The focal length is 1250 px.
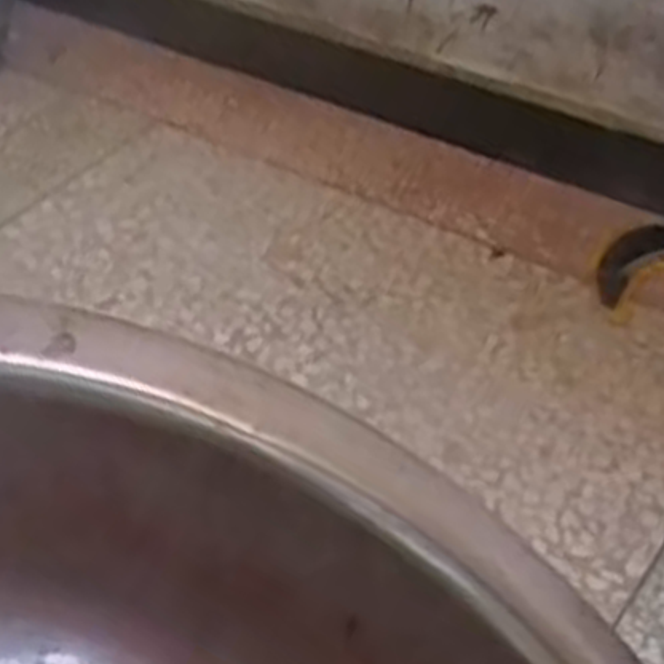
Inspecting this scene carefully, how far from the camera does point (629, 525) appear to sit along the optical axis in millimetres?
1113

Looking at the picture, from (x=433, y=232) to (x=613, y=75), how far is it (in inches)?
10.25

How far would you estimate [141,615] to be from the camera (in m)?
0.500

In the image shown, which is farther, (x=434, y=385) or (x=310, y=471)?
(x=434, y=385)

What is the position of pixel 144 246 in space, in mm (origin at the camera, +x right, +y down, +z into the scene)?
(-212, -97, 1403)

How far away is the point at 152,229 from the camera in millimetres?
1419

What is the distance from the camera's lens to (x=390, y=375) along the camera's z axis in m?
1.253

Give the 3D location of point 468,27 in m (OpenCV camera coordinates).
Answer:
(0.154, -0.343, 1.383)

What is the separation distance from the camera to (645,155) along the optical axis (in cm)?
137.5

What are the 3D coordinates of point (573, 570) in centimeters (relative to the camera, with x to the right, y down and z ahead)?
(20.8, 20.4, 108.8)

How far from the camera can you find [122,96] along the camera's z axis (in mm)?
1614

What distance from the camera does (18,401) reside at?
440 millimetres

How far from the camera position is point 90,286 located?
1361 mm

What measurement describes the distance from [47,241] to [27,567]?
0.978 m

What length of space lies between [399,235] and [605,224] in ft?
0.756

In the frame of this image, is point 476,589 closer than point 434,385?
Yes

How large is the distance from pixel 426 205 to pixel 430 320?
0.192m

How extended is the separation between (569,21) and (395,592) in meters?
0.992

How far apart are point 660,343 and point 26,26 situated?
99.7 centimetres

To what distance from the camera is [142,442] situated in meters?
0.460
